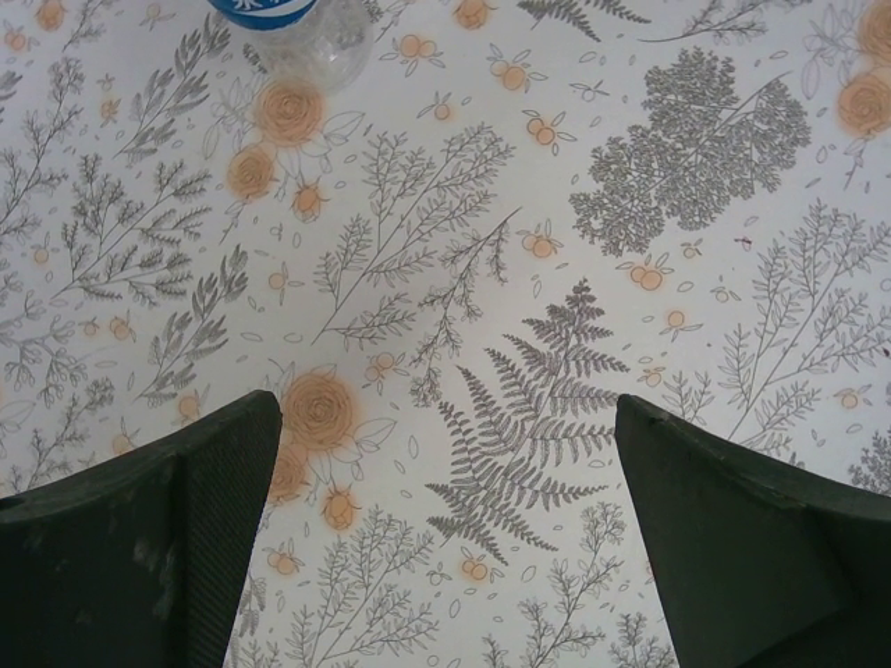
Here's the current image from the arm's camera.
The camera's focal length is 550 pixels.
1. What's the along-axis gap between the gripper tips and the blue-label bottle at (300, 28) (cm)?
About 17.5 cm
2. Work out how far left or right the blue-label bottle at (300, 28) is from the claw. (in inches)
Left by 2.6 in
